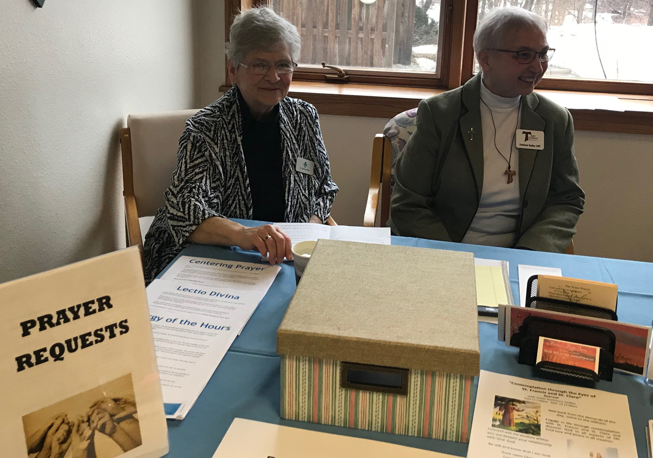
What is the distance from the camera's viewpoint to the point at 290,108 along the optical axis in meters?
1.96

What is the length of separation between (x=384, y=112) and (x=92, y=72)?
134 cm

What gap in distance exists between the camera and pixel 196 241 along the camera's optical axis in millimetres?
1455

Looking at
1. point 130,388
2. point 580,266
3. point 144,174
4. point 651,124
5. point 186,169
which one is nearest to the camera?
point 130,388

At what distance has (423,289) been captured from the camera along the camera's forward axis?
34.5 inches

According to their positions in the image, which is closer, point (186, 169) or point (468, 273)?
point (468, 273)

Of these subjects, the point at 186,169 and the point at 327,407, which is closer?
the point at 327,407

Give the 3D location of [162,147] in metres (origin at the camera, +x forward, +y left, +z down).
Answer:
(2.14, 0.63, -0.32)

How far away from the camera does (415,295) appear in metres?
0.86

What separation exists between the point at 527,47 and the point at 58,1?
1.54 m

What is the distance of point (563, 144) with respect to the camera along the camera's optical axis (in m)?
2.00

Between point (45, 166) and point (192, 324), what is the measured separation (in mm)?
1010

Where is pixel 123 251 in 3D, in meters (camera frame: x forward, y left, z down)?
(0.66, 0.24, 0.03)

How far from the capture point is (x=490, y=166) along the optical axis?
1999mm

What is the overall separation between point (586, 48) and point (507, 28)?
1.17 m

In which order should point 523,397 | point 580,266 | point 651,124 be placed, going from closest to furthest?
point 523,397 < point 580,266 < point 651,124

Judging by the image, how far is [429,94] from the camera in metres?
2.79

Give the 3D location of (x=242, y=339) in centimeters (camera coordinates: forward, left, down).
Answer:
(102, 15, 20)

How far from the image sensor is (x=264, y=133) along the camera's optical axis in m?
1.87

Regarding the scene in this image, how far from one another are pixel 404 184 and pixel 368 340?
1.32 metres

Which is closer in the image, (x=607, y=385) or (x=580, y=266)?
(x=607, y=385)

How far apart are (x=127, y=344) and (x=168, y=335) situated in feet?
1.07

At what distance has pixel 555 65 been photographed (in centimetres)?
288
